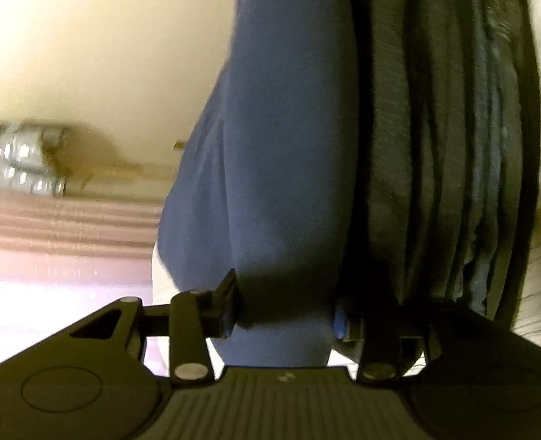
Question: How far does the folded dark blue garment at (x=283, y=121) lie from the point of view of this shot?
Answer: Around 10.1 cm

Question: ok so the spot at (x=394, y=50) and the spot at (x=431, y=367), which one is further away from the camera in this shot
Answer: The spot at (x=394, y=50)

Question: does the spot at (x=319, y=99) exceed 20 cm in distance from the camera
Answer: No

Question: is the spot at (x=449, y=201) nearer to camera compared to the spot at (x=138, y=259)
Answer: Yes

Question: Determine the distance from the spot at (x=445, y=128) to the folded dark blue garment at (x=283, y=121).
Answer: Around 7.8 cm

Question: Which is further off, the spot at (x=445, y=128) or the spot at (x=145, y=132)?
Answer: The spot at (x=145, y=132)

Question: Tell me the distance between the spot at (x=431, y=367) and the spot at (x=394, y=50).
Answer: Around 11.1 cm

